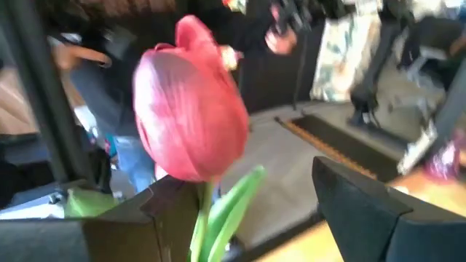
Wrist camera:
From the hand's current position, the red tulip at x=191, y=120 is to the left.
